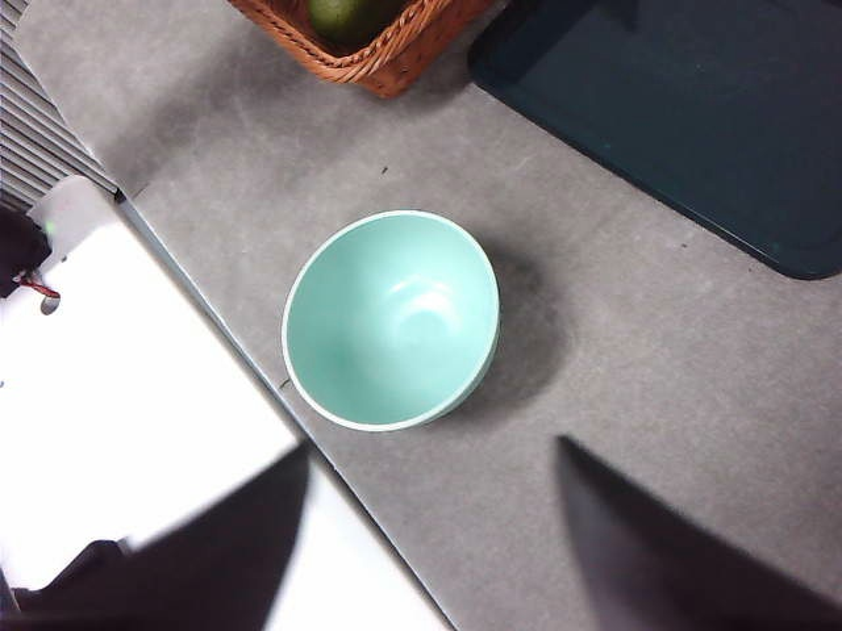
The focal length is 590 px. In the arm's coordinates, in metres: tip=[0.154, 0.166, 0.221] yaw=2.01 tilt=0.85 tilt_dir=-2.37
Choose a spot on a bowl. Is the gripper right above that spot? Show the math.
Bowl: at (390, 325)
Spot straight below the gripper: (569, 528)
Offset right in the picture ~ -0.095 m
Offset up in the picture ~ 0.116 m
Picture right, in the arm's axes = (cos(yaw), sin(yaw)) = (cos(2.01), sin(2.01)) = (-0.425, 0.905)
Picture up, in the arm's axes = (-sin(yaw), cos(yaw)) = (-0.905, -0.425)
Move = offset right * picture right + offset up * picture up = -0.095 * (-0.425, 0.905) + 0.116 * (-0.905, -0.425) = (-0.065, -0.135) m
Goal = tip + move = (0.154, 0.166) + (-0.065, -0.135) = (0.089, 0.031) m
Length of the move = sqrt((-0.065)**2 + (-0.135)**2) = 0.150 m
Lined up (within 0.02 m)? 0.150 >= 0.02, so no
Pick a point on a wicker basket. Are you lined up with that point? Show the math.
Wicker basket: at (384, 66)
Spot straight below the gripper: (569, 528)
Offset right in the picture ~ -0.078 m
Offset up in the picture ~ 0.263 m
Picture right, in the arm's axes = (cos(yaw), sin(yaw)) = (cos(2.01), sin(2.01)) = (-0.425, 0.905)
Picture up, in the arm's axes = (-sin(yaw), cos(yaw)) = (-0.905, -0.425)
Move = offset right * picture right + offset up * picture up = -0.078 * (-0.425, 0.905) + 0.263 * (-0.905, -0.425) = (-0.205, -0.182) m
Goal = tip + move = (0.154, 0.166) + (-0.205, -0.182) = (-0.051, -0.016) m
Length of the move = sqrt((-0.205)**2 + (-0.182)**2) = 0.274 m
Lined up (within 0.02 m)? 0.274 >= 0.02, so no
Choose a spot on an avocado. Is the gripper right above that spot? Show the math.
Avocado: at (351, 23)
Spot straight below the gripper: (569, 528)
Offset right in the picture ~ -0.114 m
Offset up in the picture ~ 0.332 m
Picture right, in the arm's axes = (cos(yaw), sin(yaw)) = (cos(2.01), sin(2.01)) = (-0.425, 0.905)
Picture up, in the arm's axes = (-sin(yaw), cos(yaw)) = (-0.905, -0.425)
Move = offset right * picture right + offset up * picture up = -0.114 * (-0.425, 0.905) + 0.332 * (-0.905, -0.425) = (-0.252, -0.244) m
Goal = tip + move = (0.154, 0.166) + (-0.252, -0.244) = (-0.098, -0.078) m
Length of the move = sqrt((-0.252)**2 + (-0.244)**2) = 0.351 m
Lined up (within 0.02 m)? 0.351 >= 0.02, so no
